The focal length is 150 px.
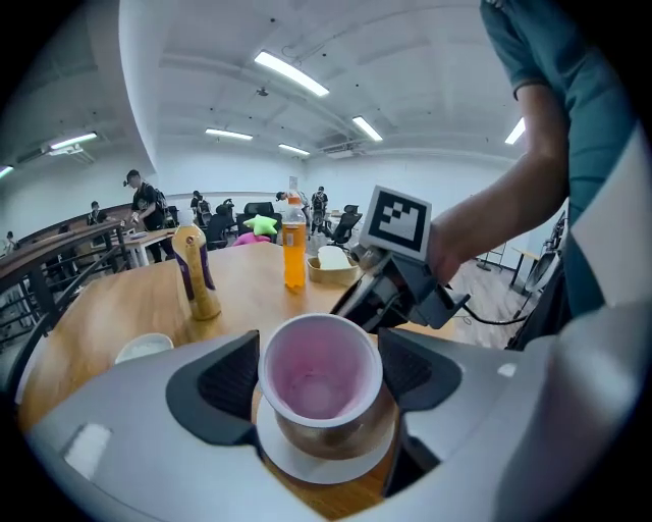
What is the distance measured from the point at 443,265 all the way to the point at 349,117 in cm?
513.9

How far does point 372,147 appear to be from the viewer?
409.2 centimetres

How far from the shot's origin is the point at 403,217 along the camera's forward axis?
0.135 metres

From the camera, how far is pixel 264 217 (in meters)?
1.596

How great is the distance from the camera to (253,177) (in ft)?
16.052

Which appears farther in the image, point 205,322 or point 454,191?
point 454,191

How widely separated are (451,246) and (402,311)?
0.096 metres

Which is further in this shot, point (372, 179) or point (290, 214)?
point (372, 179)

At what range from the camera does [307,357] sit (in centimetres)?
9.4

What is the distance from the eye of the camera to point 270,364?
0.074 metres

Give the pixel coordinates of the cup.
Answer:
(321, 368)

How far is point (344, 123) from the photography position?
345.8cm

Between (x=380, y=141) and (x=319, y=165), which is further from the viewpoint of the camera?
(x=319, y=165)

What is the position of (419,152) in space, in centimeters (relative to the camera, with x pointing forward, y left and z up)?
(347.7, -279.0, 308.3)

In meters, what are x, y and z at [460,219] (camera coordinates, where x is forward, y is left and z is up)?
(0.131, -0.151, 0.043)

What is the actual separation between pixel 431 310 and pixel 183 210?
40.5 cm

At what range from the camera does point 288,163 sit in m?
5.651

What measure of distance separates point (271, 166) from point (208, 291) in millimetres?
6346

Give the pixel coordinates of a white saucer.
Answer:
[318,468]
